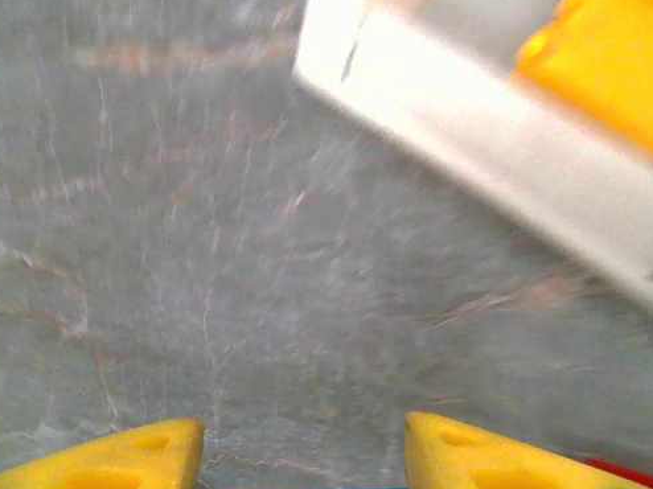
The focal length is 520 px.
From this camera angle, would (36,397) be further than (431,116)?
Yes

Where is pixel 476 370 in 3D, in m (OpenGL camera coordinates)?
(0.045, -0.038, -0.156)

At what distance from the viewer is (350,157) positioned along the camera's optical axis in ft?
0.555

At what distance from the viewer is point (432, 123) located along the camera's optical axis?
0.426 feet

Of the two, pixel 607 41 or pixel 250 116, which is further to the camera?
pixel 250 116

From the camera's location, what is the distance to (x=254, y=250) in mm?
172

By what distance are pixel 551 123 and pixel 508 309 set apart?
6.2cm

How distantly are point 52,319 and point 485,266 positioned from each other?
152 mm

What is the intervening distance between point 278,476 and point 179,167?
0.109 m

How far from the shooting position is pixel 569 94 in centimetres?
12.8

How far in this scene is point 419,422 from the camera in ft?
0.281

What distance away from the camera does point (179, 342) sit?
0.174m

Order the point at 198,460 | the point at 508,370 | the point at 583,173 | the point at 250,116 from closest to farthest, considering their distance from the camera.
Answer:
the point at 198,460 → the point at 583,173 → the point at 508,370 → the point at 250,116

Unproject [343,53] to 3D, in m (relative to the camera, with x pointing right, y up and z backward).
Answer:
(0.004, 0.049, -0.131)

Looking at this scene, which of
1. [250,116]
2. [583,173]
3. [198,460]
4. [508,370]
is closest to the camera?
[198,460]

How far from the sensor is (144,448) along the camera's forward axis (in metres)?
0.075

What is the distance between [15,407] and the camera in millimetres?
183

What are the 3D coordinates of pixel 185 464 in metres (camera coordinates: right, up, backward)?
(-0.020, -0.032, -0.073)

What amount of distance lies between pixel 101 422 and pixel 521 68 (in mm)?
173

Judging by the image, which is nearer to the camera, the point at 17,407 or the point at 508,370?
the point at 508,370

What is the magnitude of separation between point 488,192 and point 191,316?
0.104 m

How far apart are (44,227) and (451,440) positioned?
0.168 meters

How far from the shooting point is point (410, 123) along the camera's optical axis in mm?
133
